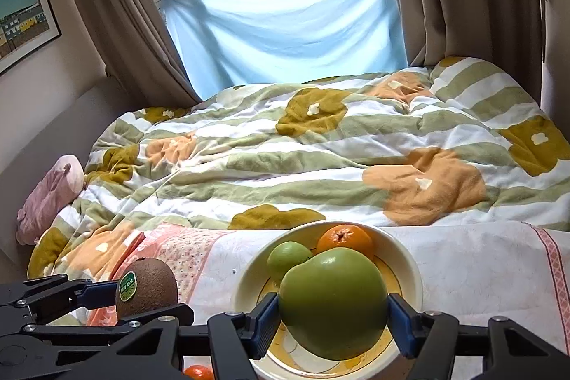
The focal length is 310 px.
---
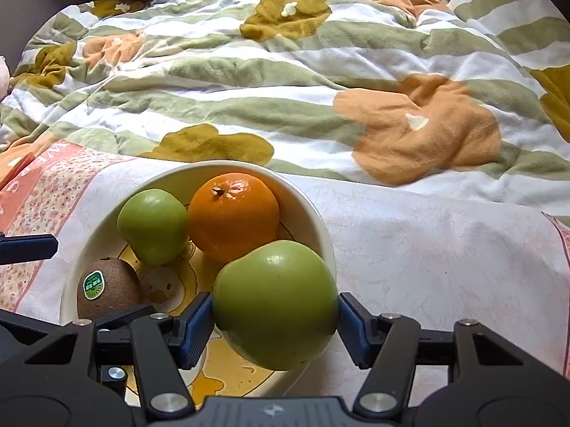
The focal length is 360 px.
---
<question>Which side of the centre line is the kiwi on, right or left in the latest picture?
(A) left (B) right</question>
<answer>(A) left</answer>
